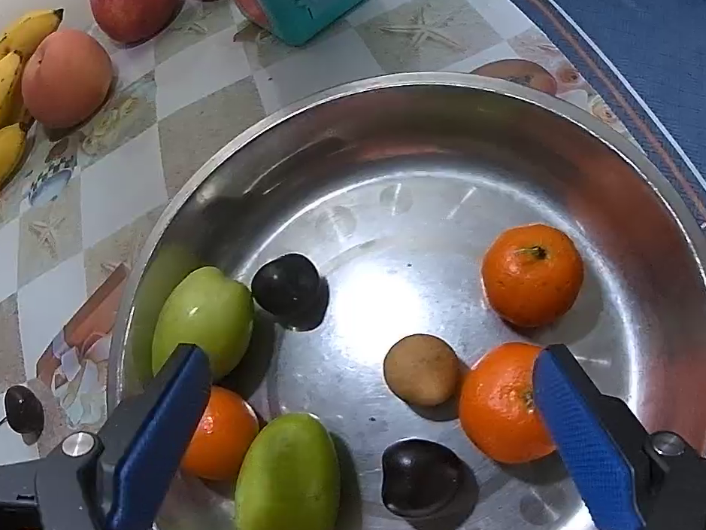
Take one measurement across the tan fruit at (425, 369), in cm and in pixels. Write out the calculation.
Real span ≈ 2.5 cm
Opposite edges: (398, 398), (449, 346)
Span in pixels = √((449 - 398)² + (398 - 346)²) = 73 px
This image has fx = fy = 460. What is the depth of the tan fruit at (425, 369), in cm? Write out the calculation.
Depth = focal length × real span / span in pixels = 460 × 2.5 / 73 = 15.8 cm
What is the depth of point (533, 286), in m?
0.144
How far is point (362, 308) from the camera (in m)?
0.186
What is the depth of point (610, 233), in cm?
16.2
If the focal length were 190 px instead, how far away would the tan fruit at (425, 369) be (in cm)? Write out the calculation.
Depth = focal length × real span / span in pixels = 190 × 2.5 / 73 = 6.5 cm
